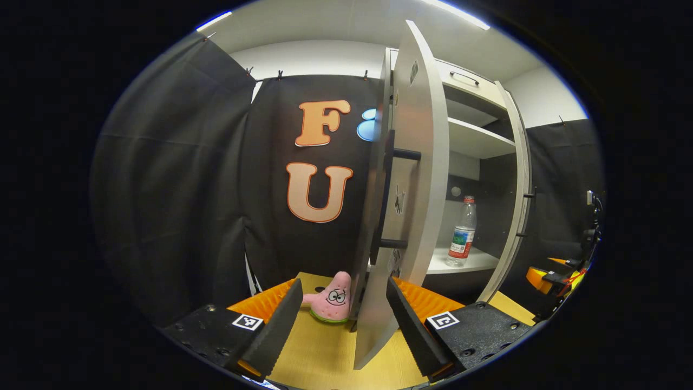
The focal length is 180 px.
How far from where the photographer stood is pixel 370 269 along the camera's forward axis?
388mm

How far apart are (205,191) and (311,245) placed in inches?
22.86

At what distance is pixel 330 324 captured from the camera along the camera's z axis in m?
0.45

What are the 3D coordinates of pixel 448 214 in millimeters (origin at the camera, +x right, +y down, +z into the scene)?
(439, 82, 647)

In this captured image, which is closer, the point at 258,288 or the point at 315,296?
the point at 315,296

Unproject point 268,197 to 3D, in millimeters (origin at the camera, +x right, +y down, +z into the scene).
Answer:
(-387, 0, 806)

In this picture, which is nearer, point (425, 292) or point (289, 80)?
point (425, 292)

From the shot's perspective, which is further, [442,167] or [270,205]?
[270,205]

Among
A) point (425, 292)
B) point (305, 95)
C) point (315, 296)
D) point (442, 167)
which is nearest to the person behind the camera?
point (425, 292)

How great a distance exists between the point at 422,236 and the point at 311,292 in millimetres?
736

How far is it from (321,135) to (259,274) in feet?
2.96

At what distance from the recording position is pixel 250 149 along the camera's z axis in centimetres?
75.8

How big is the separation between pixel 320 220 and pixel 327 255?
0.683 feet

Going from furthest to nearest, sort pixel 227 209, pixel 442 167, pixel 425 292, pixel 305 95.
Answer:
pixel 305 95 → pixel 227 209 → pixel 442 167 → pixel 425 292

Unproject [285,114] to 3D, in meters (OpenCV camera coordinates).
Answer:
(-0.325, -0.515, 0.796)

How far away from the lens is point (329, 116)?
78.7 centimetres

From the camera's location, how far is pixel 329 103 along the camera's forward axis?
791 millimetres

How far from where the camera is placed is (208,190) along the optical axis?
1.882ft

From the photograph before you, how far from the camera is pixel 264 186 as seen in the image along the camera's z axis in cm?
79.3

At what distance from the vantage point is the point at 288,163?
0.80 meters

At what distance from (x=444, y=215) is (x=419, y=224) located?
0.63 meters

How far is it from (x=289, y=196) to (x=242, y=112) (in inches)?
23.53

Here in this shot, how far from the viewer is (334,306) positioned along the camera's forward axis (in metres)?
0.46
